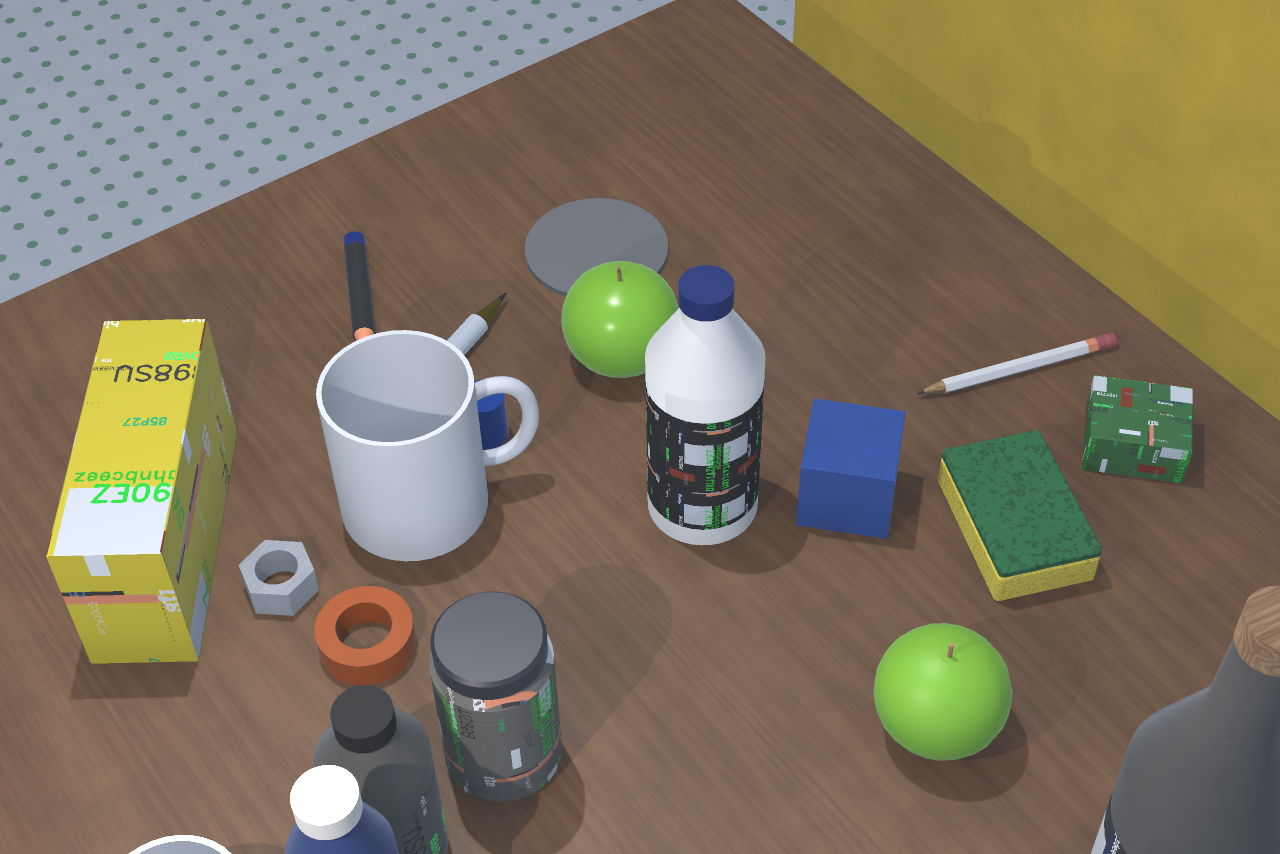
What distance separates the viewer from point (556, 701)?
37.76 inches

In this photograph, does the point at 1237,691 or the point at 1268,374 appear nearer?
the point at 1237,691

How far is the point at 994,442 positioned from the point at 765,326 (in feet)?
0.610

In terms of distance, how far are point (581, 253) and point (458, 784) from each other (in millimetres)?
419

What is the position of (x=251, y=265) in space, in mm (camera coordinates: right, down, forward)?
(-266, -111, 1265)

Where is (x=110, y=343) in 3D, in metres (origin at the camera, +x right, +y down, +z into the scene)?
(-0.309, -0.049, 1.076)

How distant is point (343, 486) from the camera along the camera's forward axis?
1.067 meters

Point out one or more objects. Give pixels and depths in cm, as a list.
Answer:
- mug (421, 474): 103.9 cm
- marker (358, 285): 122.9 cm

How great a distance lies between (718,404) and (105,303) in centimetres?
47.2

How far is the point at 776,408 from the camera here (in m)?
1.171

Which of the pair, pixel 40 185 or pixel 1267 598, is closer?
pixel 1267 598

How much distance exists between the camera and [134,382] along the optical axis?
3.461 feet

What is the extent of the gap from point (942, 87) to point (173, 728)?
78.7cm

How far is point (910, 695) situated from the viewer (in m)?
0.961

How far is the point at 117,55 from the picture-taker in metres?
2.872

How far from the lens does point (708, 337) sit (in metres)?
0.992

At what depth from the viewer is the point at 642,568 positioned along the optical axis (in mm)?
1089

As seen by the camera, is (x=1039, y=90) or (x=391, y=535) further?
(x=1039, y=90)
